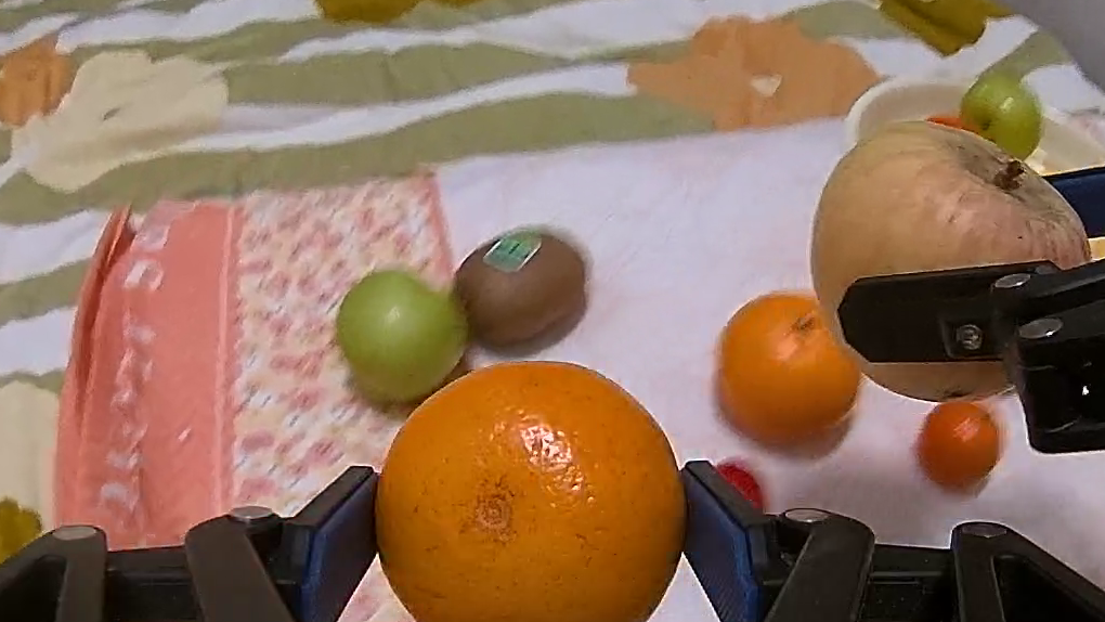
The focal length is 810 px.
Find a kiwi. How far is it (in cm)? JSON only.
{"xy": [524, 284], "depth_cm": 33.7}
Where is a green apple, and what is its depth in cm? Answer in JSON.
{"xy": [400, 333], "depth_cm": 31.0}
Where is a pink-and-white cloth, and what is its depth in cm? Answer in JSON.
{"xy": [167, 392], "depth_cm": 33.4}
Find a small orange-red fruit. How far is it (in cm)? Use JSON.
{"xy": [960, 441], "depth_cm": 28.5}
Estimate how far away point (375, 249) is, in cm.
39.8
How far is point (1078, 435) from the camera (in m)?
0.095
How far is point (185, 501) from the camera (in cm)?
29.9
